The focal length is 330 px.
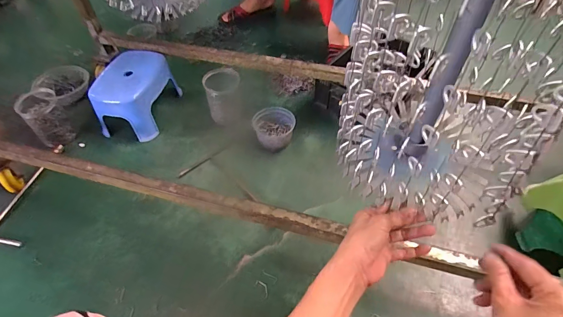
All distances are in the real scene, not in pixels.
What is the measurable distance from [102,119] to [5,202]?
30.7cm

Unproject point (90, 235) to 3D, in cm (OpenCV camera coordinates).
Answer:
(-44.7, 17.9, 77.4)

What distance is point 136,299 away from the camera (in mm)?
679

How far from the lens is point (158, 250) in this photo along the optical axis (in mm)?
746

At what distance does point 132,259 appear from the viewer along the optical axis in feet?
2.409

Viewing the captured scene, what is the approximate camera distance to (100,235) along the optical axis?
2.537ft

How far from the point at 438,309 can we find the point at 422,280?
0.059 meters

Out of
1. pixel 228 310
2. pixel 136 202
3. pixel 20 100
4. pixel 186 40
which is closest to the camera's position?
pixel 228 310

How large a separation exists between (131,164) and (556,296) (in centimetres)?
95.9

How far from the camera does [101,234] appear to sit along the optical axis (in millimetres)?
773

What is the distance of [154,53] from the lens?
952 mm

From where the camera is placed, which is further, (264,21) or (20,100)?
(264,21)

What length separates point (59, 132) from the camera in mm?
950

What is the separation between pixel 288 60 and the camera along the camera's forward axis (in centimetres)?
92.3

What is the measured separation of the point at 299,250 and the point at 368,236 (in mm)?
365

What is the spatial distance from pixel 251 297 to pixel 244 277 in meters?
0.044

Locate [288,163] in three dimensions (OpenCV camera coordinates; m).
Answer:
(0.019, 0.013, 0.899)

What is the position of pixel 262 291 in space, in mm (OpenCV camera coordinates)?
(-40, 276, 689)

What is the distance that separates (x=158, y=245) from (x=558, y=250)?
0.841m

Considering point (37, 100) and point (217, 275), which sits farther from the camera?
point (37, 100)

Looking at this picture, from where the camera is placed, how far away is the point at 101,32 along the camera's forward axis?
1.053 metres

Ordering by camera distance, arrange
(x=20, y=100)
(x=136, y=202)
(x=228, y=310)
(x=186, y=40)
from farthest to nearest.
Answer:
(x=186, y=40), (x=20, y=100), (x=136, y=202), (x=228, y=310)
